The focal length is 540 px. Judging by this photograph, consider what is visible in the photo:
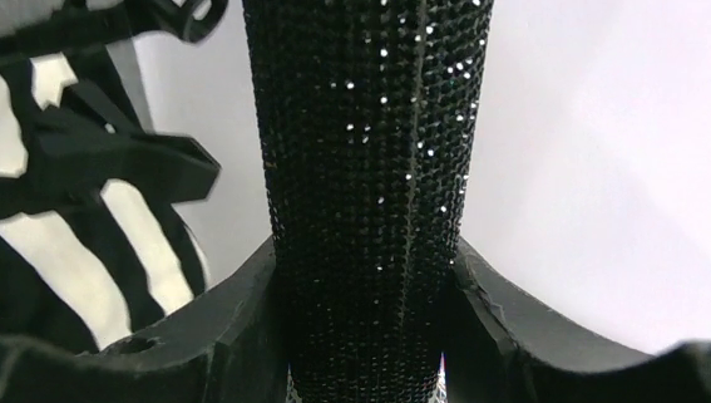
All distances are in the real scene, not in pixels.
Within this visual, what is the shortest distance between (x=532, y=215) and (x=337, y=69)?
0.638 metres

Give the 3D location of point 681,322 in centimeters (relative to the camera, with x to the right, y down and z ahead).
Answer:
(41.0, 15.1, 66.9)

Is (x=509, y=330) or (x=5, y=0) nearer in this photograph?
(x=509, y=330)

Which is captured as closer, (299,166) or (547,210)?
(299,166)

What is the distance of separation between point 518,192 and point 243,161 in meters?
0.352

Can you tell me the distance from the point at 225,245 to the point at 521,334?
69.4 cm

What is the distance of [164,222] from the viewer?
609 mm

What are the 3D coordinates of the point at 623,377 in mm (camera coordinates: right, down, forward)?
(20, 13, 41)

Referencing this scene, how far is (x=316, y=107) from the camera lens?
0.256ft

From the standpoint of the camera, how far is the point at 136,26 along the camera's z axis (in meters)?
0.315

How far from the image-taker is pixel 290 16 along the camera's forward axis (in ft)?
0.236

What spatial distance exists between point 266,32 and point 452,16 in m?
0.026

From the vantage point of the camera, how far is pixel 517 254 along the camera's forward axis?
685 millimetres

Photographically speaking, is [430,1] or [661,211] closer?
[430,1]

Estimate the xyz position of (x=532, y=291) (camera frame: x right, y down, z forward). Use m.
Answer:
(0.228, 0.116, 0.694)

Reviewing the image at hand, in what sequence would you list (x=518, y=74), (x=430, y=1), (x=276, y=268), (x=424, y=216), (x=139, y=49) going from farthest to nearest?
(x=139, y=49), (x=518, y=74), (x=276, y=268), (x=424, y=216), (x=430, y=1)

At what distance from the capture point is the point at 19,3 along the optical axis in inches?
19.06

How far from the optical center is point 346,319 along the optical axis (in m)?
0.102

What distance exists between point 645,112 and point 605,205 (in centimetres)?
11.9

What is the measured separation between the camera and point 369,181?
3.30 inches

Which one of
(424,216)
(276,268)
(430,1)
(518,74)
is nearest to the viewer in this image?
(430,1)

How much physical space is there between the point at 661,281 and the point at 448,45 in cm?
70.4

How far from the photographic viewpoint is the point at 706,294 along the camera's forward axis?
2.148 ft
